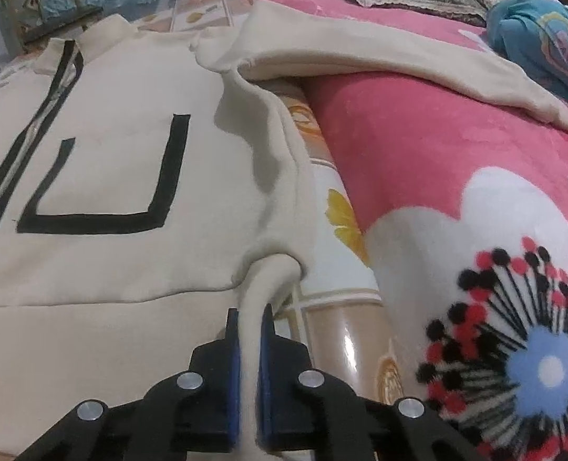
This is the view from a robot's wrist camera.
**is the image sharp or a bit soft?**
It's a bit soft and grainy, but the main items are still easy to make out.

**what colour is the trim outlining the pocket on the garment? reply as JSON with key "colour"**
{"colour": "black"}

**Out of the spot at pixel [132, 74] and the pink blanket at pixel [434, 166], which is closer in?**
the pink blanket at pixel [434, 166]

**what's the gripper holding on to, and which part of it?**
The gripper is pinching the edge of the cream garment, near its side seam.

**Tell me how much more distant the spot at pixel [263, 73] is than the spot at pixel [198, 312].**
10.1 cm

